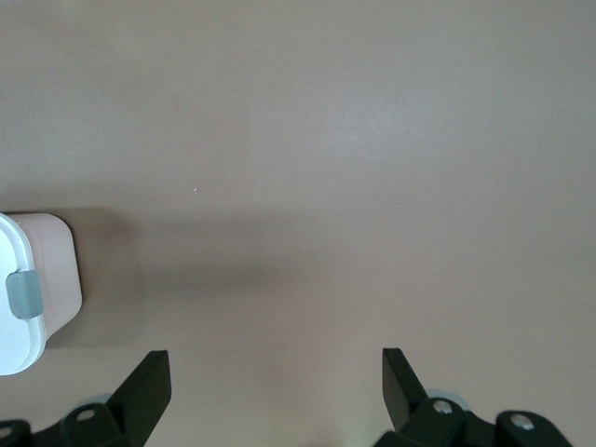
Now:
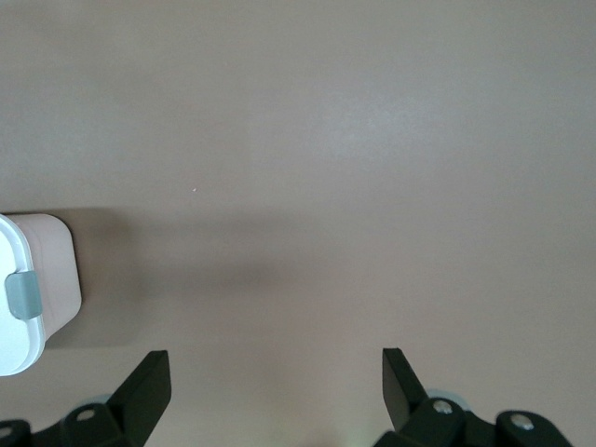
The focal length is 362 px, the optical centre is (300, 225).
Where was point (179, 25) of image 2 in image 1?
[180, 25]
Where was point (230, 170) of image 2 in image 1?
[231, 170]
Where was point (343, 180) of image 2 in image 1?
[344, 180]
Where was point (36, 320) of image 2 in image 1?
[37, 320]
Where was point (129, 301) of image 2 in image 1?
[130, 300]
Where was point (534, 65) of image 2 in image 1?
[535, 66]
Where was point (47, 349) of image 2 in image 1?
[48, 349]
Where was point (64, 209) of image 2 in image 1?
[65, 208]
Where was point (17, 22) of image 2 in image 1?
[18, 22]
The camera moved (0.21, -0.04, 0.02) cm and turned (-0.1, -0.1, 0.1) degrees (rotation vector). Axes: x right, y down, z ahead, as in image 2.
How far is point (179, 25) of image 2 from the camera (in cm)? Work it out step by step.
In image 1: (180, 25)
Lens distortion: small
Without the rotation = (180, 25) rotated by (0.1, 0.1, -0.1) degrees = (180, 24)
Disparity in x = 180 − 179 = 1 px, too small to triangulate
Estimated depth ≈ 55.8 cm
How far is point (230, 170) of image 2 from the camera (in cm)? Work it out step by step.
In image 1: (231, 170)
Lens distortion: small
Without the rotation = (231, 170) rotated by (0.1, 0.1, -0.1) degrees = (232, 169)
Disparity in x = 232 − 230 = 2 px, too small to triangulate
Estimated depth ≈ 59.4 cm
